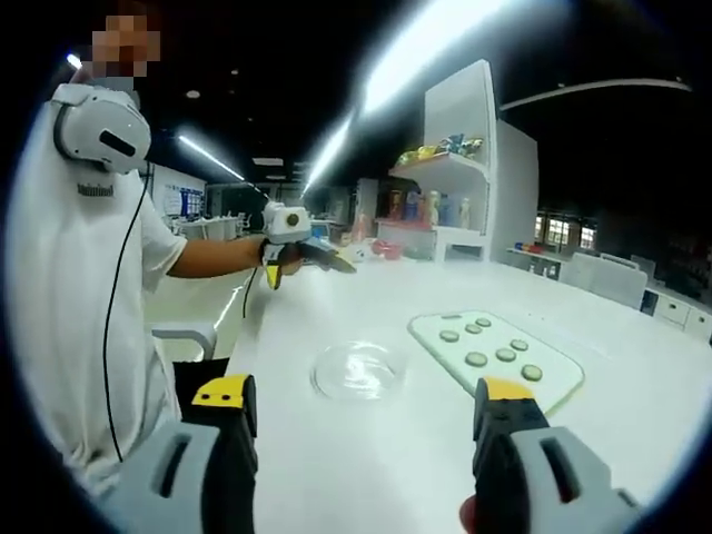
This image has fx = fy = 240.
estimated depth of the spot at (511, 373) ... 24.4 centimetres
the spot at (435, 239) or the board at (553, 384) farther away ... the spot at (435, 239)
depth at the dish at (358, 371) ... 26.8 centimetres
camera range to the spot at (559, 363) ... 24.7 centimetres
camera proximity the spot at (516, 116) vs the spot at (298, 280) ... the spot at (298, 280)
